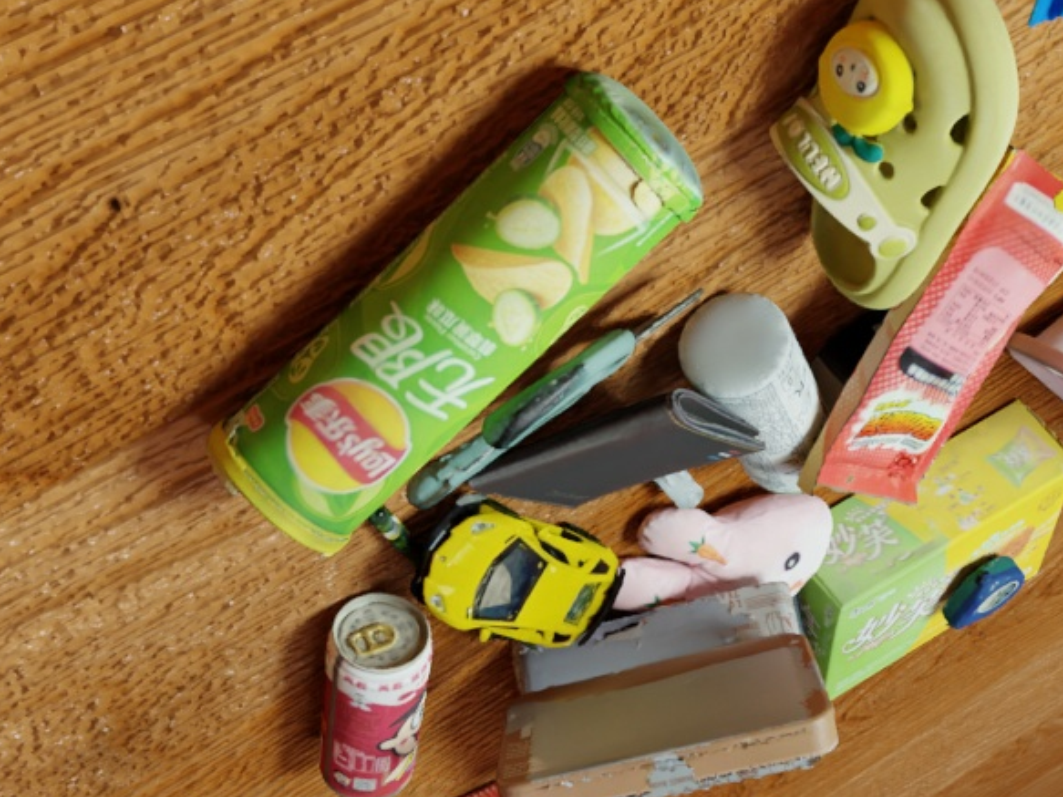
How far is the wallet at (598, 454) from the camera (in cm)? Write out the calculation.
Edge pixels: (474, 492), (735, 415)
Real size ≈ 13.7 cm
Size in the image = √((735 - 474)² + (492 - 415)²) = 272 px
Focal length ≈ 1670 px
Depth = focal length × real size / size in the image = 1670 × 13.7 / 272 = 84.1 cm
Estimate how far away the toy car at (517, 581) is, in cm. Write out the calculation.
Edge pixels: (421, 549), (607, 610)
Real size ≈ 10.3 cm
Size in the image = √((607 - 421)² + (610 - 549)²) = 196 px
Depth = focal length × real size / size in the image = 1670 × 10.3 / 196 = 87.8 cm
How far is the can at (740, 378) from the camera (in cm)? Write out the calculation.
Edge pixels: (691, 316), (800, 488)
Real size ≈ 10.9 cm
Size in the image = √((800 - 691)² + (488 - 316)²) = 204 px
Depth = focal length × real size / size in the image = 1670 × 10.9 / 204 = 89.2 cm
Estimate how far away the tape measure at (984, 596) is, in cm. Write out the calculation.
Edge pixels: (942, 616), (1019, 565)
Real size ≈ 6.4 cm
Size in the image = √((1019 - 942)² + (616 - 565)²) = 92 px
Depth = focal length × real size / size in the image = 1670 × 6.4 / 92 = 116.2 cm
